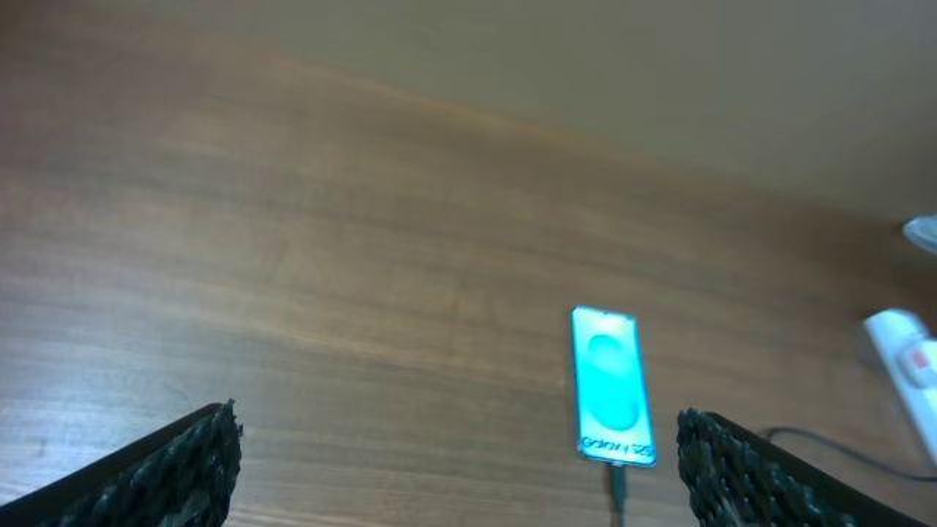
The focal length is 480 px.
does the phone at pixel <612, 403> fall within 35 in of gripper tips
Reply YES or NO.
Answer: YES.
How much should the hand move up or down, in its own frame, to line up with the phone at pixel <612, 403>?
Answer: 8.8 in down.
